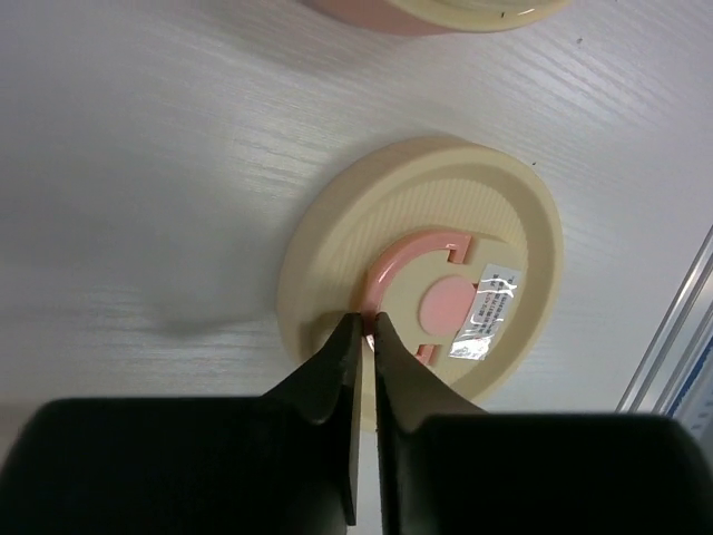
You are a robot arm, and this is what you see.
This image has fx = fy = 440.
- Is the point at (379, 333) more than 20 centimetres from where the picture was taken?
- Nope
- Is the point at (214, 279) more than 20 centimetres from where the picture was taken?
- Nope
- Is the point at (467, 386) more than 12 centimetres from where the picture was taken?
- Yep
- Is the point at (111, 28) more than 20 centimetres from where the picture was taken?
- Nope
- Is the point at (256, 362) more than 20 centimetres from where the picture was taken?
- Nope
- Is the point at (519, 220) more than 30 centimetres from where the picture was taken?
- Nope
